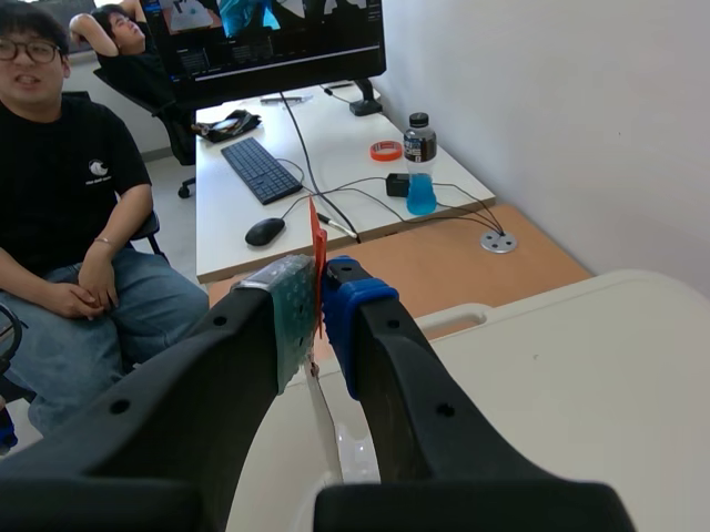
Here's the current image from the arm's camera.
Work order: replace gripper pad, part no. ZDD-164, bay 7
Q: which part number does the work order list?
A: The part number is ZDD-164.
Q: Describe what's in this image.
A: A black two-jaw gripper with taped and padded tips is in front of an office desk with a screen, keyboard, mouse and bottle, while two people sit on the left.
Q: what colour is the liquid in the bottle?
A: Blue
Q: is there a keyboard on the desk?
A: Yes, there is.
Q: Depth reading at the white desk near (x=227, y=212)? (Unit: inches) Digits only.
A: 42.8
